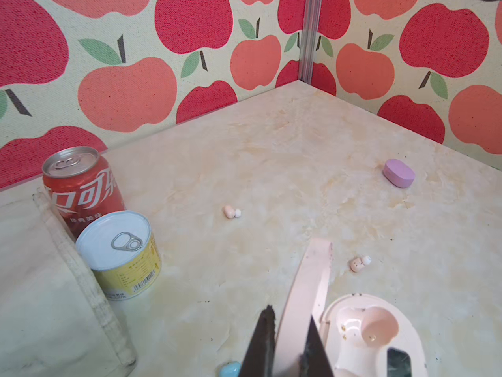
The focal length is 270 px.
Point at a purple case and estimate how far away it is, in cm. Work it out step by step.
Location: (398, 173)
Edges: (385, 164), (411, 183)
Span in pixels = sqrt((411 - 385)^2 + (183 - 164)^2) = 32 px
True span: about 5.8 cm
Depth = focal length * true span / span in pixels = 270 * 5.8 / 32 = 48.9 cm
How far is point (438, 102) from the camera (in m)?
0.66
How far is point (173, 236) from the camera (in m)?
0.38
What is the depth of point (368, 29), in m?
0.71
